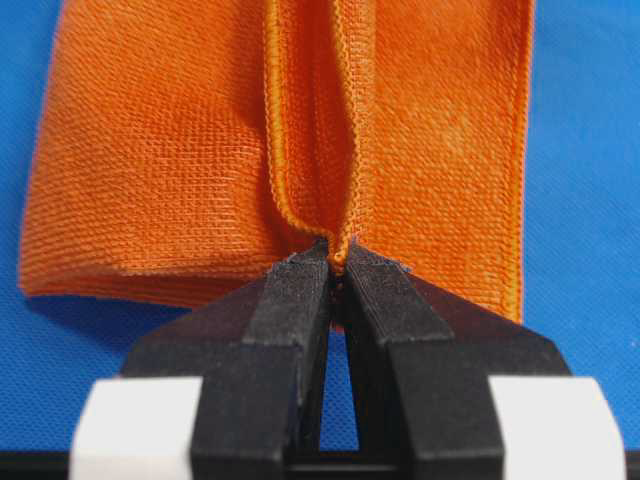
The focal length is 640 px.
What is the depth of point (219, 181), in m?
0.174
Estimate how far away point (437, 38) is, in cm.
20.5
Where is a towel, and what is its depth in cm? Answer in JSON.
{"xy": [218, 134], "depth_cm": 17.9}
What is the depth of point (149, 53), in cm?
18.6
